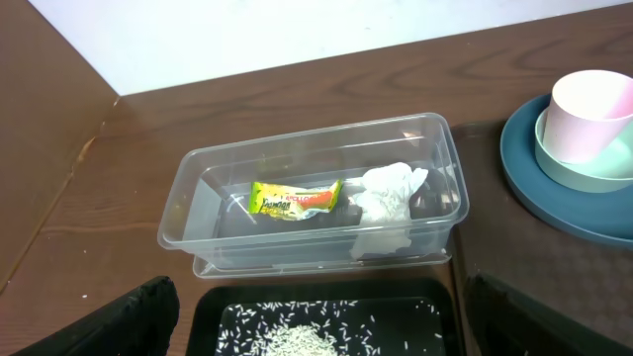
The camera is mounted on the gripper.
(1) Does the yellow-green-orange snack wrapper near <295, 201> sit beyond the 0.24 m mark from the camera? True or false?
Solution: true
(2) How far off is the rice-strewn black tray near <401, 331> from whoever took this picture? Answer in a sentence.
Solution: In this image, the depth of the rice-strewn black tray near <401, 331> is roughly 0.327 m.
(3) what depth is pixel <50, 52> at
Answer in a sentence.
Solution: Pixel <50, 52> appears at a camera distance of 0.598 m.
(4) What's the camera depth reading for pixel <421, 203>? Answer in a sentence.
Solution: Seen from the camera, pixel <421, 203> lies at a depth of 0.385 m.
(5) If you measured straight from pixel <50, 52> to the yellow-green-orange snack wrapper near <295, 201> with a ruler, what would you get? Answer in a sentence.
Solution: The distance from pixel <50, 52> to the yellow-green-orange snack wrapper near <295, 201> is 0.571 m.
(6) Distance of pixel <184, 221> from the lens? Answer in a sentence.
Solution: The scene depth at pixel <184, 221> is 0.387 m.
